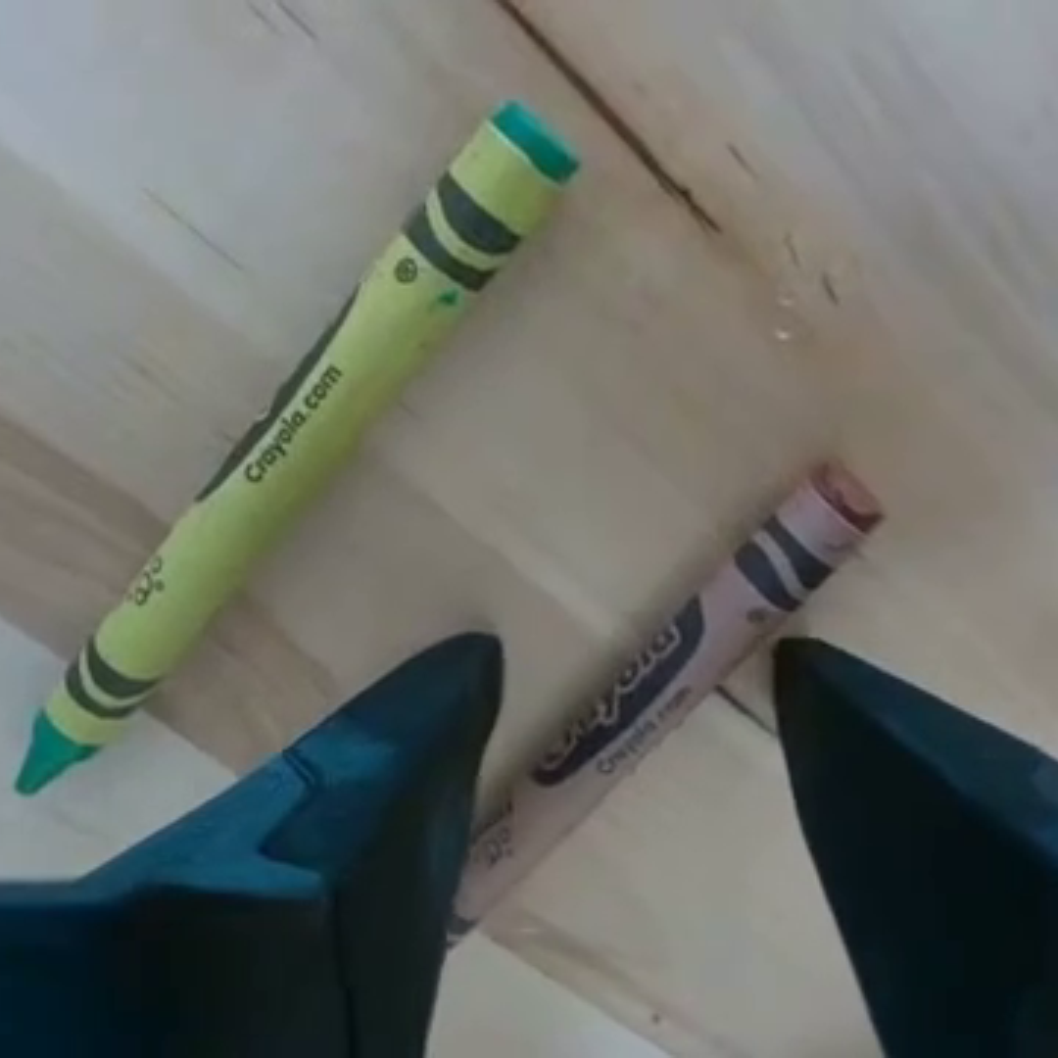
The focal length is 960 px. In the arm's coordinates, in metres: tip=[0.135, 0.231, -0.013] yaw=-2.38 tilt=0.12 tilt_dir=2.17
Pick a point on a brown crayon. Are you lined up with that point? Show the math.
Brown crayon: pixel (650, 692)
Going straight down, the gripper lands at: (646, 686)
Gap right in the picture: about 0.001 m
Gap up in the picture: about -0.001 m
Picture right, in the arm's axes = (cos(yaw), sin(yaw)) = (cos(-2.38), sin(-2.38)) = (-0.724, -0.690)
Picture up, in the arm's axes = (-sin(yaw), cos(yaw)) = (0.690, -0.724)
Move = gap right * picture right + gap up * picture up = 0.001 * (-0.724, -0.690) + (-0.001) * (0.690, -0.724) = (-0.001, 0.000) m
Goal = tip + move = (0.135, 0.231) + (-0.001, 0.000) = (0.134, 0.231) m
Length of the move = sqrt((-0.001)^2 + 0.000^2) = 0.001 m
Lined up (within 0.02 m)? 0.001 < 0.02, so yes
